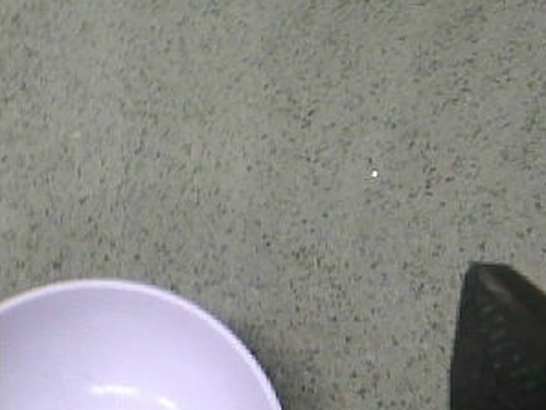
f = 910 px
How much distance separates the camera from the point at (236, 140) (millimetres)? The depth is 452 mm.
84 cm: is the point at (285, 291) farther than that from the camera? No.
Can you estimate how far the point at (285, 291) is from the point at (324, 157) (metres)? Best guess: 0.078 m.
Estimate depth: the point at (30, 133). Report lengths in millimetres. About 443 mm from the camera.
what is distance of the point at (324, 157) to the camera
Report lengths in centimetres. It's roughly 45.2 cm from the lens.
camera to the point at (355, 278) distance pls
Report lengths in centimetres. Somewhere near 41.7 cm.
